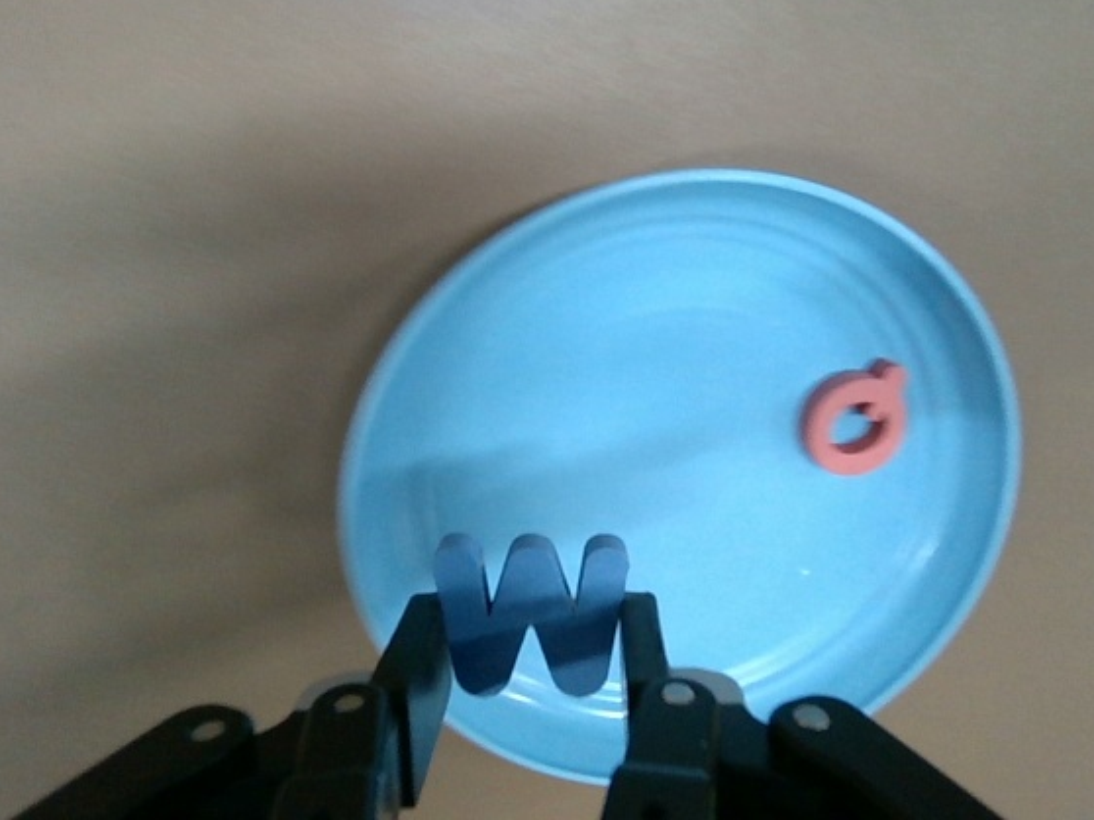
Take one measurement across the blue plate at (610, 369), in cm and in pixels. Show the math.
True span ~ 19.0 cm
Edges: (374, 371), (1014, 492)
Span in pixels = sqrt((1014 - 374)**2 + (492 - 371)**2) = 651 px
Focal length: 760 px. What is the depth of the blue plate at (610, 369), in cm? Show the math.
Distance = focal length * true span / span in pixels = 760 * 19.0 / 651 = 22.2 cm
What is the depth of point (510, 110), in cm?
20.2
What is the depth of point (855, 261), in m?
0.216
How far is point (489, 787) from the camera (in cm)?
27.2
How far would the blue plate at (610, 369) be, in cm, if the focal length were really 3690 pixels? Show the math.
Distance = focal length * true span / span in pixels = 3690 * 19.0 / 651 = 107.7 cm
